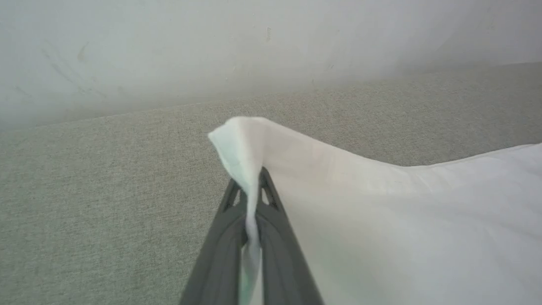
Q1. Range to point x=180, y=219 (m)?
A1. approx. 0.182 meters

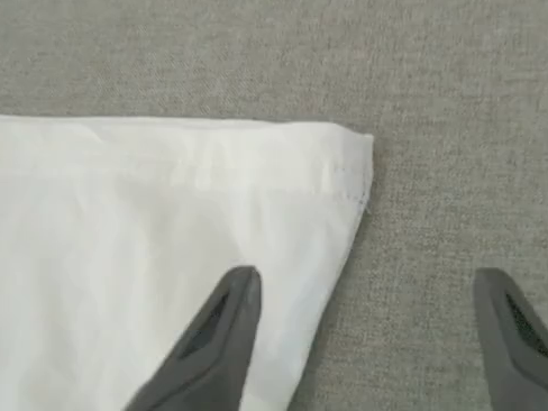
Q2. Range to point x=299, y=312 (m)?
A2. approx. 0.150 meters

